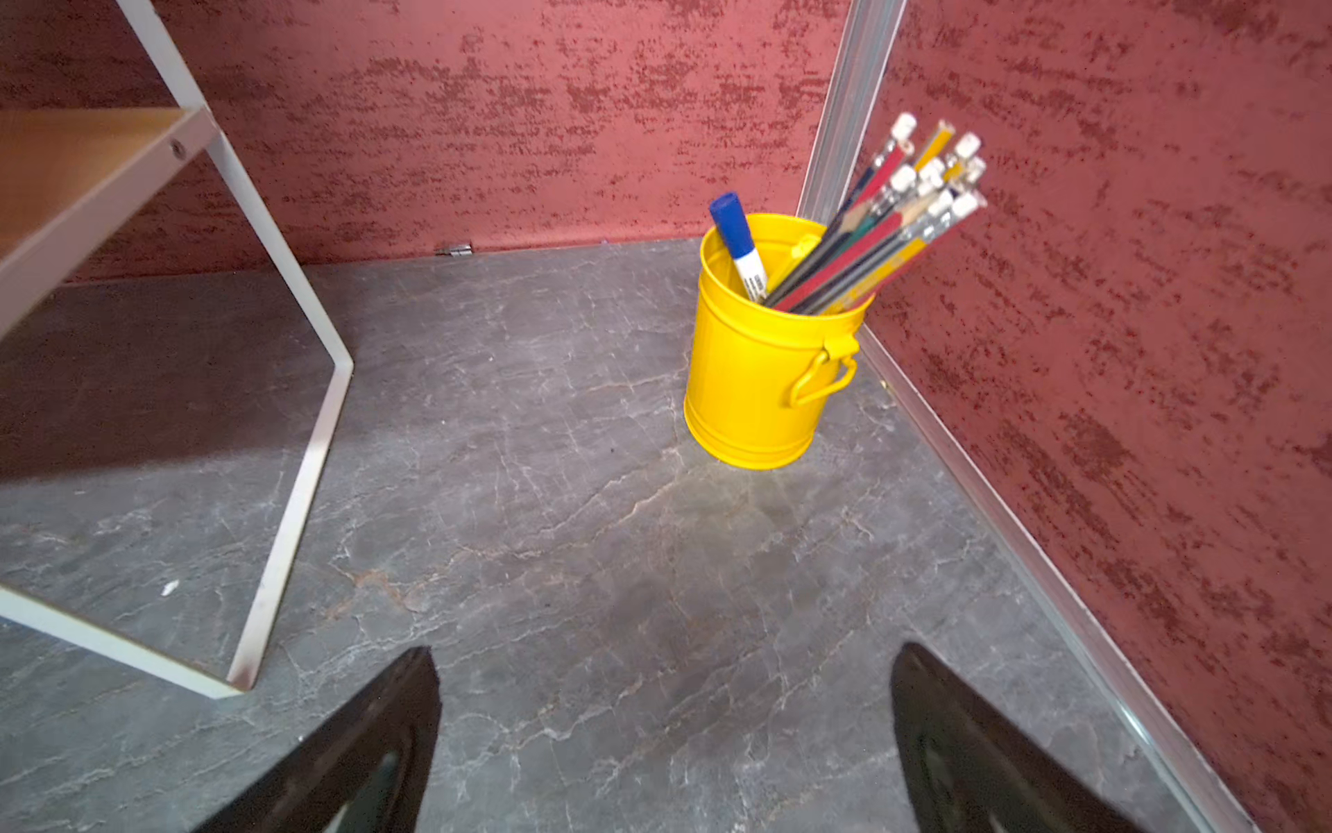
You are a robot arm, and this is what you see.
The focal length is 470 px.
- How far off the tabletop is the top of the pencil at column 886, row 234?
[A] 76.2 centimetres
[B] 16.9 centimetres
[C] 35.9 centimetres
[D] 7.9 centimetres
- B
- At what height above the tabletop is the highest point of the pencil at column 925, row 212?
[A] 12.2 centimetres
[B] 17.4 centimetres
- B
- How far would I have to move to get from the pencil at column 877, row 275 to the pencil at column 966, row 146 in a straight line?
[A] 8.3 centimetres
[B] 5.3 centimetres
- B
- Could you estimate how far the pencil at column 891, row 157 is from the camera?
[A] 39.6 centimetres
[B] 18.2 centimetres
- B
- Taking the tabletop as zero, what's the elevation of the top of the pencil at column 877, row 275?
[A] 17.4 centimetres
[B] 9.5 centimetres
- A
